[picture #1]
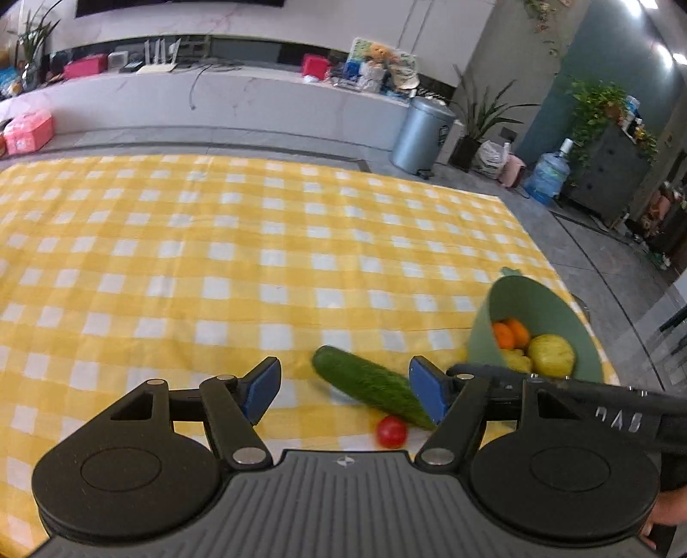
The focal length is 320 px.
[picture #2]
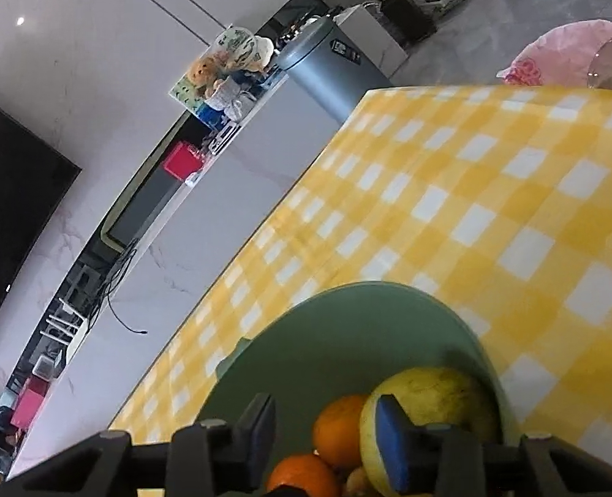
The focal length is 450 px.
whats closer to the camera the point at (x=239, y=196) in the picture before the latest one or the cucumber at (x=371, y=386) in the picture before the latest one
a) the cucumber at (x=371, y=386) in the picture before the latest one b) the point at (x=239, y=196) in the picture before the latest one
a
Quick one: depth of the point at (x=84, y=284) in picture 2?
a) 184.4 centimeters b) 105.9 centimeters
a
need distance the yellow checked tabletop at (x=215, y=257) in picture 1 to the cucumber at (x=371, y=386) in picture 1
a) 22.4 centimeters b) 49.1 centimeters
a
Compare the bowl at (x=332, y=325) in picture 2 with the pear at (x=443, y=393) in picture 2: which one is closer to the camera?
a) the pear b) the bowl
a
